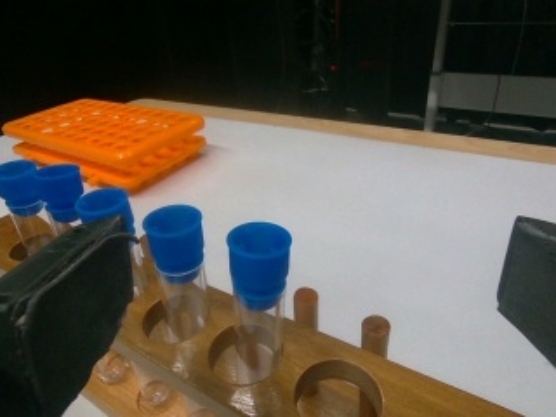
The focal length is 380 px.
I'm trying to tell which is farther from the camera, the spot at pixel (384, 294) or the spot at pixel (214, 181).
A) the spot at pixel (384, 294)
B) the spot at pixel (214, 181)
B)
How far is the spot at pixel (523, 47) from me, looking through this camera?
A) 1056 mm
B) 1590 mm
C) 465 mm
D) 701 mm
B)
What distance separates the spot at pixel (214, 181) from the spot at pixel (384, 294)?
A) 221 mm
B) 468 mm
C) 682 mm
D) 322 mm
A)
Give me the direct distance from the spot at pixel (65, 167) to the spot at pixel (454, 251).
A) 252 mm
B) 63 mm
C) 126 mm
A)
Going by depth from the camera, is the spot at pixel (454, 251) the nearer one relative to the spot at pixel (294, 179)?
A) Yes
B) No
A)
Farther one, the spot at pixel (65, 167) or the spot at pixel (475, 289)?
A) the spot at pixel (475, 289)
B) the spot at pixel (65, 167)
A)
Next, the distance between the spot at pixel (523, 47) and the spot at pixel (475, 289).
A) 1786 mm
B) 2815 mm
A)
